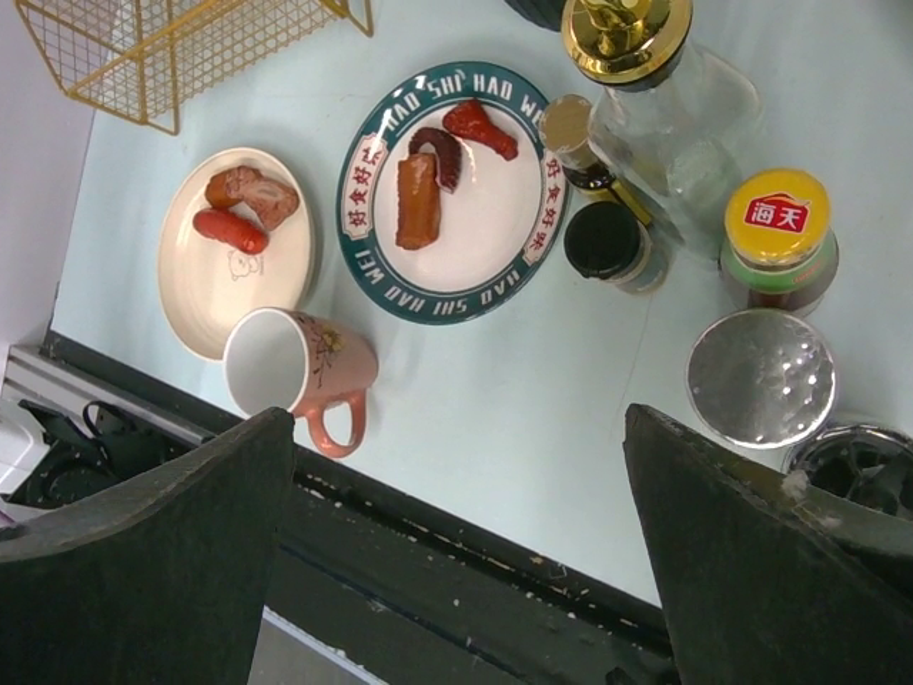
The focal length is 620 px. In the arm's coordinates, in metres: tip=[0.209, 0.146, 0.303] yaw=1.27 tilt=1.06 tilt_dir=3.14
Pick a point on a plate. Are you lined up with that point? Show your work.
Plate: at (444, 284)
Spot straight below the gripper: (668, 409)
Error right in the picture ~ -0.162 m
Error up in the picture ~ 0.097 m
Picture right, in the arm's axes = (cos(yaw), sin(yaw)) = (cos(1.27), sin(1.27)) = (0.296, 0.955)
Picture up, in the arm's axes = (-sin(yaw), cos(yaw)) = (-0.955, 0.296)
Move = error right * picture right + error up * picture up = -0.162 * (0.296, 0.955) + 0.097 * (-0.955, 0.296) = (-0.141, -0.126) m
Goal = tip + move = (0.209, 0.146) + (-0.141, -0.126) = (0.068, 0.020) m
Length of the move = sqrt((-0.141)**2 + (-0.126)**2) = 0.189 m
Lined up (within 0.02 m)? 0.189 >= 0.02, so no
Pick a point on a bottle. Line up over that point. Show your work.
Bottle: at (675, 117)
Spot straight below the gripper: (668, 409)
Error right in the picture ~ 0.043 m
Error up in the picture ~ 0.096 m
Picture right, in the arm's axes = (cos(yaw), sin(yaw)) = (cos(1.27), sin(1.27)) = (0.296, 0.955)
Picture up, in the arm's axes = (-sin(yaw), cos(yaw)) = (-0.955, 0.296)
Move = error right * picture right + error up * picture up = 0.043 * (0.296, 0.955) + 0.096 * (-0.955, 0.296) = (-0.079, 0.069) m
Goal = tip + move = (0.209, 0.146) + (-0.079, 0.069) = (0.130, 0.215) m
Length of the move = sqrt((-0.079)**2 + 0.069**2) = 0.105 m
Lined up before moving (within 0.02 m)? 0.105 >= 0.02, so no
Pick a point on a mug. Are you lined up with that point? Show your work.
Mug: at (284, 370)
Spot straight below the gripper: (668, 409)
Error right in the picture ~ -0.266 m
Error up in the picture ~ 0.031 m
Picture right, in the arm's axes = (cos(yaw), sin(yaw)) = (cos(1.27), sin(1.27)) = (0.296, 0.955)
Picture up, in the arm's axes = (-sin(yaw), cos(yaw)) = (-0.955, 0.296)
Move = error right * picture right + error up * picture up = -0.266 * (0.296, 0.955) + 0.031 * (-0.955, 0.296) = (-0.108, -0.245) m
Goal = tip + move = (0.209, 0.146) + (-0.108, -0.245) = (0.101, -0.099) m
Length of the move = sqrt((-0.108)**2 + (-0.245)**2) = 0.268 m
Lined up (within 0.02 m)? 0.268 >= 0.02, so no
